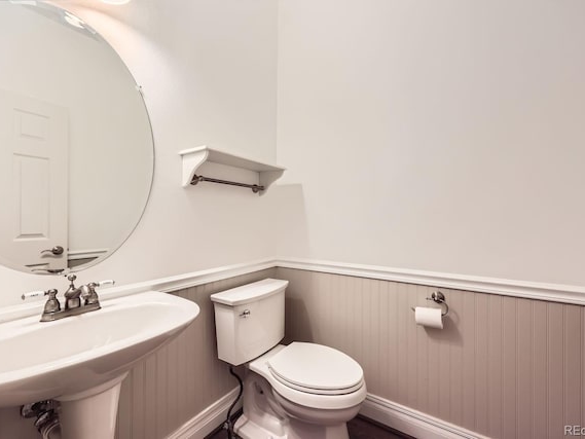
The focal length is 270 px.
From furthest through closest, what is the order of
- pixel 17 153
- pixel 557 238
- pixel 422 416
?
pixel 422 416
pixel 557 238
pixel 17 153

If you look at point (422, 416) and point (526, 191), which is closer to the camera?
point (526, 191)

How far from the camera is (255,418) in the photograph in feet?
4.64

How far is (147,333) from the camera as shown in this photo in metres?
0.77

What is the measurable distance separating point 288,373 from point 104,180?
3.66ft

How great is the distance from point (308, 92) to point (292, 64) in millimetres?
255

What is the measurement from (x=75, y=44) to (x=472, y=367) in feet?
6.97

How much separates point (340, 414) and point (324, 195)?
3.68ft

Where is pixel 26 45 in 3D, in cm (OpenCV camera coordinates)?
(-86, -56, 90)

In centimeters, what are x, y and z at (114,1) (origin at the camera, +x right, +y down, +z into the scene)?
(-69, -86, 108)

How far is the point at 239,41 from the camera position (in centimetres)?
162

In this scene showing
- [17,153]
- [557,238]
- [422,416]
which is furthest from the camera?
[422,416]

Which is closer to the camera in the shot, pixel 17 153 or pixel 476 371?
pixel 17 153

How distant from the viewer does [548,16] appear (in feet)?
3.58

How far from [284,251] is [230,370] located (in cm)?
77

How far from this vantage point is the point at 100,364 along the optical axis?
26.4 inches

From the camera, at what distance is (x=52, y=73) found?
0.95m

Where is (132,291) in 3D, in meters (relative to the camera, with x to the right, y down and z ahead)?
(-0.65, 0.29, 1.12)

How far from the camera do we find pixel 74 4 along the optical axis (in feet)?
3.23

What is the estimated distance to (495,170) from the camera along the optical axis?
1199 millimetres

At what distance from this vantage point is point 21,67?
885mm

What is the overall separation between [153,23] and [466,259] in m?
1.80

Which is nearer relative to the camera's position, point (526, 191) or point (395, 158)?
point (526, 191)
